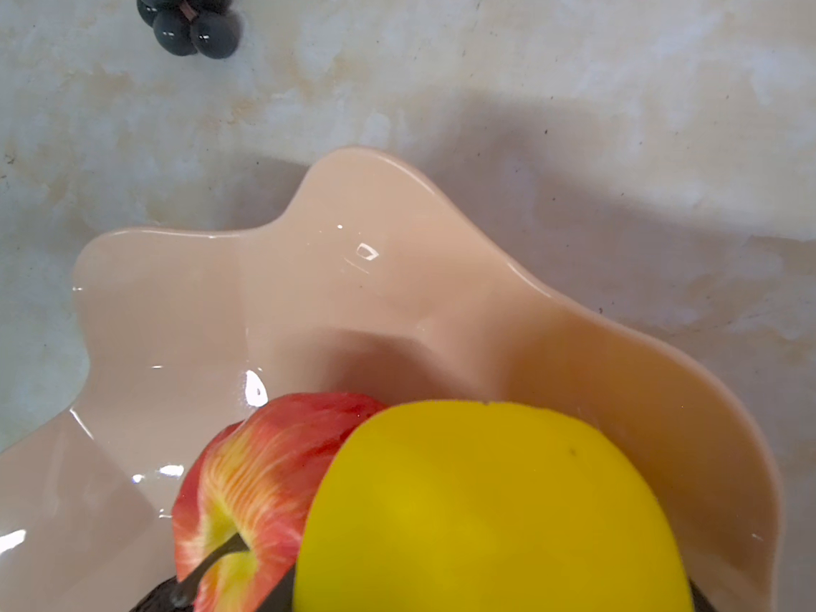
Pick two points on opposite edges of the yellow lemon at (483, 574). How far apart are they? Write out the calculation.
Real size ≈ 5.7 cm
Endpoints: (296, 574), (685, 574)
Size in the image = 685 - 296 = 389 px
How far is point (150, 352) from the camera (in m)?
0.17
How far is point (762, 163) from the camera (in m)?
0.15
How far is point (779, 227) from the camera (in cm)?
15.0
